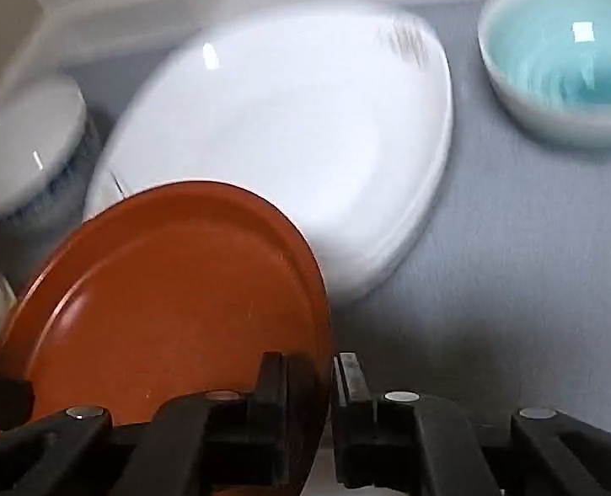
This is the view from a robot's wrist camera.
Query: Which one is closer up, the spot at pixel (x=164, y=162) or the spot at pixel (x=140, y=19)?
Result: spot at pixel (x=164, y=162)
Query: Which one is closer up, the spot at pixel (x=322, y=73) or the spot at pixel (x=384, y=333)?
Result: spot at pixel (x=384, y=333)
Query: Which one is closer up, the spot at pixel (x=46, y=439) or the spot at pixel (x=391, y=91)?
Result: spot at pixel (x=46, y=439)
Query: Work out how far the spot at pixel (x=46, y=439) is from the spot at pixel (x=140, y=19). In cm, please. Leave out the unit.
Result: 47.6
Query: Depth to the spot at pixel (x=420, y=40), please. In cm, please. Leave out the unit.
Result: 34.0
Query: dist the spot at pixel (x=420, y=40) to the spot at pixel (x=391, y=91), in cm? Leave out the unit.
Result: 3.4
Query: Length of the straight line joining the spot at pixel (x=164, y=162) and the spot at pixel (x=322, y=73), in cm? Leave out the unit.
Result: 11.5
